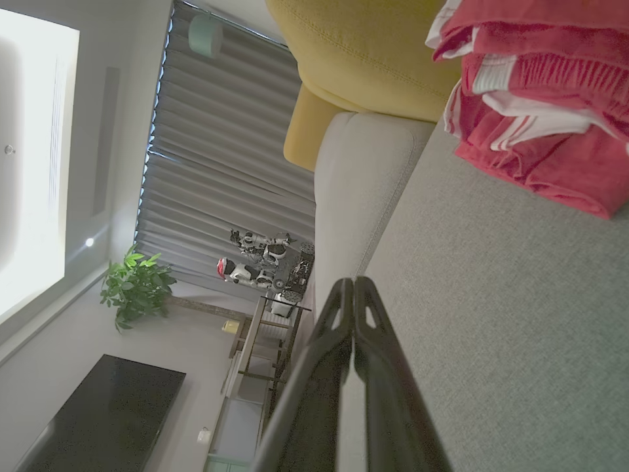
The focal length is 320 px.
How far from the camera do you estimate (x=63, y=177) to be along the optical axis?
3.038 metres

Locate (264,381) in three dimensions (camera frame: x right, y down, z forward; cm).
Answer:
(-46.2, 133.8, 294.0)

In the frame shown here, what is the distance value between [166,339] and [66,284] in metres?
1.255

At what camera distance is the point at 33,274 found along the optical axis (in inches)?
120.78

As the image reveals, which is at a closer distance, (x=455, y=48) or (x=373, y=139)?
(x=455, y=48)

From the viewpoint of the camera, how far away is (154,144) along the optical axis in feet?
12.721

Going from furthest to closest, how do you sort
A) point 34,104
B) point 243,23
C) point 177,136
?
point 177,136, point 243,23, point 34,104

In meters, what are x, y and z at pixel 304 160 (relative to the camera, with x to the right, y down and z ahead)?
(-0.080, -0.687, 3.046)

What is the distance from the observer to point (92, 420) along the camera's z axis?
2.442 m

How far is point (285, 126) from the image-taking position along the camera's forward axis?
3735 mm

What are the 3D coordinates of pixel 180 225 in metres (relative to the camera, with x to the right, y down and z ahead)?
(-1.638, -0.115, 4.196)

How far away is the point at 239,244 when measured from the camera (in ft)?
12.580

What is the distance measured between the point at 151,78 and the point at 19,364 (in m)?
2.919

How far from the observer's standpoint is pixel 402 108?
0.635 metres

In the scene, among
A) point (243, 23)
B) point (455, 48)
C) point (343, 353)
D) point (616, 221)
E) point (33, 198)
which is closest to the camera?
point (343, 353)

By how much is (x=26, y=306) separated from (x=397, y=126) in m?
3.778

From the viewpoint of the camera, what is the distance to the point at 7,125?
7.859 feet

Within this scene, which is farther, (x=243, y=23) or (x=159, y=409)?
(x=243, y=23)

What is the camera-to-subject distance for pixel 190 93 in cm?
367.7

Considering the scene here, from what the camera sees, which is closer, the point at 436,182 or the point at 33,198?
the point at 436,182

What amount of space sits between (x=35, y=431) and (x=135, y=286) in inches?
58.09

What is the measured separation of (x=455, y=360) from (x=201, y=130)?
4.027 m

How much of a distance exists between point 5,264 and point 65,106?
1.354 metres
